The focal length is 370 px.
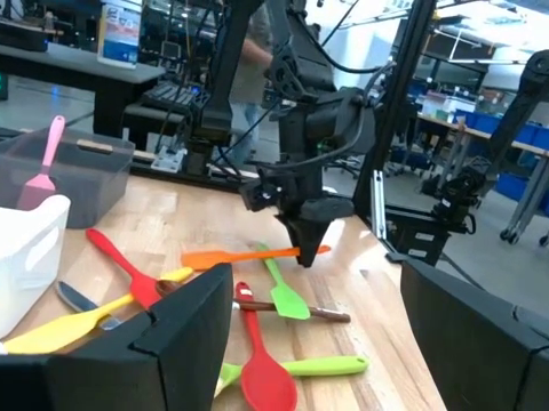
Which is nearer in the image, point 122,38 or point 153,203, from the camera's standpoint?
point 153,203

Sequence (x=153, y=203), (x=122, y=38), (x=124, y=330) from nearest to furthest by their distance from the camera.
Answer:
(x=124, y=330), (x=153, y=203), (x=122, y=38)

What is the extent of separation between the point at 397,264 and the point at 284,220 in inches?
8.60

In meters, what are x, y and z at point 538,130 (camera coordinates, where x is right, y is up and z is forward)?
(2.355, 0.669, 3.243)

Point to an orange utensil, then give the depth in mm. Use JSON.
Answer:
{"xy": [254, 256], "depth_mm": 498}

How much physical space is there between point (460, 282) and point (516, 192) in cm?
429.2

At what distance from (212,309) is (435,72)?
5.577 meters

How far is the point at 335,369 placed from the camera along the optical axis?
1.078 ft

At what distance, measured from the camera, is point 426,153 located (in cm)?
510.5

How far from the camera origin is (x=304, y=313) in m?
0.368

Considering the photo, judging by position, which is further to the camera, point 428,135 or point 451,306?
point 428,135

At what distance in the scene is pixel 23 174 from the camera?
44.0 cm

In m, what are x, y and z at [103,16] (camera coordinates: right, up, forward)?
(-0.475, 0.526, 1.034)

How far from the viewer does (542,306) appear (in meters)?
2.393

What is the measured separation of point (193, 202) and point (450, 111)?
16.404ft

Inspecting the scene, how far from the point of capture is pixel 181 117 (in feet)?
3.384

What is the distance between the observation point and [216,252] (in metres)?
0.496

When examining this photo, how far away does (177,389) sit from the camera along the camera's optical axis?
0.066 metres
